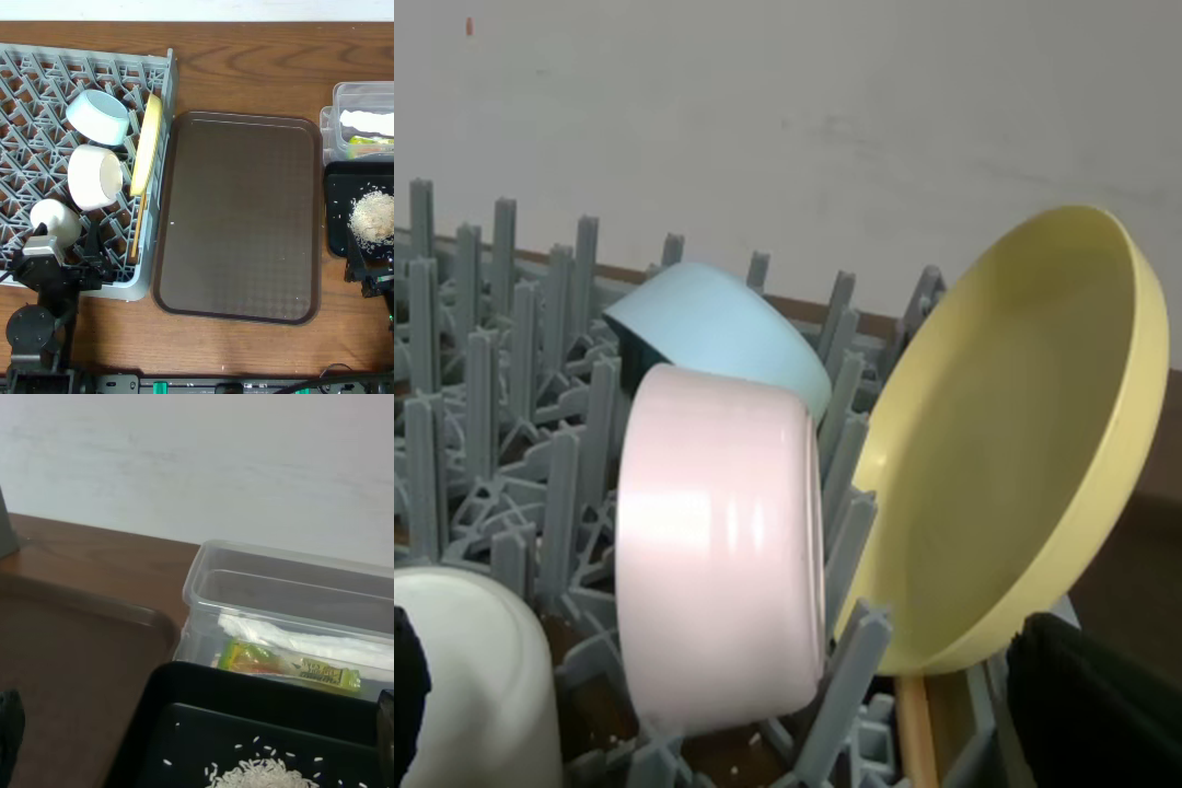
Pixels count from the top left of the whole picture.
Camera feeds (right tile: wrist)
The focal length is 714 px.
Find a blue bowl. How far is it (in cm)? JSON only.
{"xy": [723, 340], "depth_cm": 29.0}
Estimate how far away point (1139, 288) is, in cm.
20.4
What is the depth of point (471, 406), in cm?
32.4
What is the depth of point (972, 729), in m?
0.23
